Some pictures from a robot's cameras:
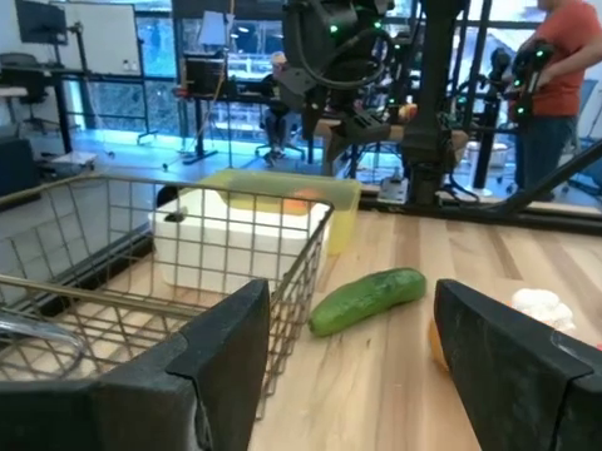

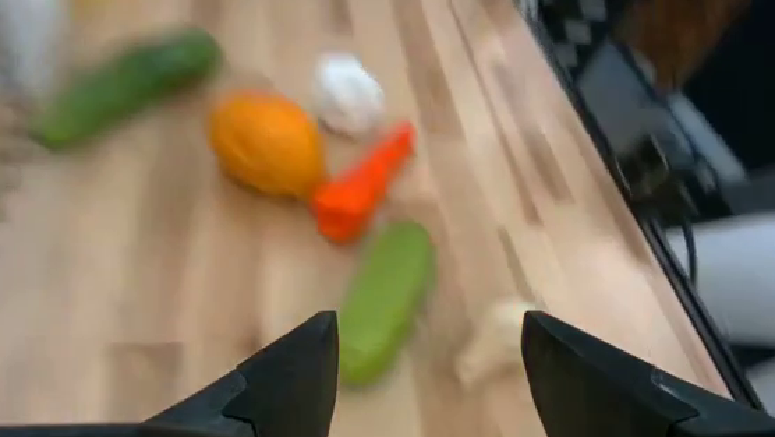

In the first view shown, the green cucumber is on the right.
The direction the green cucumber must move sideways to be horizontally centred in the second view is right.
